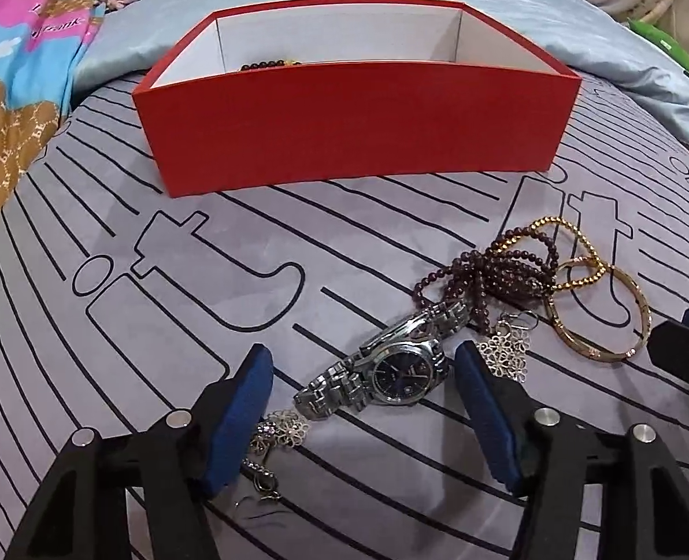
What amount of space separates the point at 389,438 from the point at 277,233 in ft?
0.332

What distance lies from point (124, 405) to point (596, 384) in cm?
18.9

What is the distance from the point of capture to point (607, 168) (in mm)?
194

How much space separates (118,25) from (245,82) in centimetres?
50.3

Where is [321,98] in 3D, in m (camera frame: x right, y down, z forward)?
(-0.011, -0.079, 0.142)

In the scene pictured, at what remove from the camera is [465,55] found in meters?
0.265

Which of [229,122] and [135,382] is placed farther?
[229,122]

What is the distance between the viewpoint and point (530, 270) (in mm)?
133

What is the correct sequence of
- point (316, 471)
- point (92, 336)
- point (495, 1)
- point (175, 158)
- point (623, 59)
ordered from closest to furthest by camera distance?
point (316, 471) < point (92, 336) < point (175, 158) < point (623, 59) < point (495, 1)

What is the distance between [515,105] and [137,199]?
0.702ft

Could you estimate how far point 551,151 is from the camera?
0.175 metres

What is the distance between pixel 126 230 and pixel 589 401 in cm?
23.4

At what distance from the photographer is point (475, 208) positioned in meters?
0.168

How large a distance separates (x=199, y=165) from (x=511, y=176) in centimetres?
17.2

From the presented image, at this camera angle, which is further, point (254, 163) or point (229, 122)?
point (254, 163)

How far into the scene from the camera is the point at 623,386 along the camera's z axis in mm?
113

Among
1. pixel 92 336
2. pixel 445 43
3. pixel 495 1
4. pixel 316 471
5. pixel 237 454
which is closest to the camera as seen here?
pixel 237 454

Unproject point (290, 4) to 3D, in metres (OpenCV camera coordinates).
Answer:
(-0.050, -0.233, 0.235)

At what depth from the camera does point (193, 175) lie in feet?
0.551

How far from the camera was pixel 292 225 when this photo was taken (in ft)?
0.538

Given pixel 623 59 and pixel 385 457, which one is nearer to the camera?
pixel 385 457

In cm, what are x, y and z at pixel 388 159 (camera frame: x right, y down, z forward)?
(2.2, -6.2, 17.4)

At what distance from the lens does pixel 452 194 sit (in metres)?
0.174
